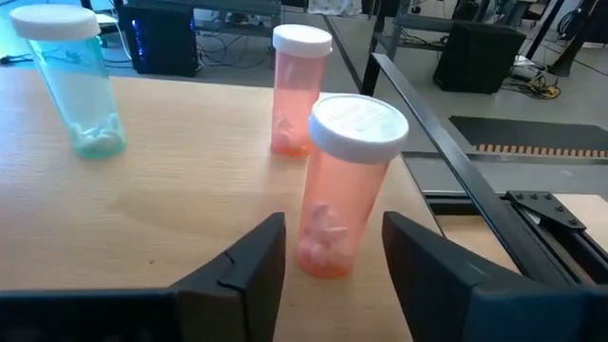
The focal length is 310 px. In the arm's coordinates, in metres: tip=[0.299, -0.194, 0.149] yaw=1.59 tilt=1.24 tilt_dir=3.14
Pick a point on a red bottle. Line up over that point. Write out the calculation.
Red bottle: at (344, 185)
Going straight down, the gripper lands at: (339, 223)
Gap right in the picture ~ -0.002 m
Gap up in the picture ~ -0.009 m (measured in the arm's xy plane; from this camera angle, the point appears above the landing spot)
Picture right, in the arm's axes = (cos(yaw), sin(yaw)) = (cos(1.59), sin(1.59)) = (-0.019, 1.000)
Picture up, in the arm's axes = (-sin(yaw), cos(yaw)) = (-1.000, -0.019)
Move = gap right * picture right + gap up * picture up = -0.002 * (-0.019, 1.000) + (-0.009) * (-1.000, -0.019) = (0.009, -0.002) m
New position = tip + move = (0.299, -0.194) + (0.009, -0.002) = (0.308, -0.196) m
Length of the move = sqrt(0.009**2 + (-0.002)**2) = 0.009 m
Lined up already (within 0.02 m)? 0.009 < 0.02, so yes
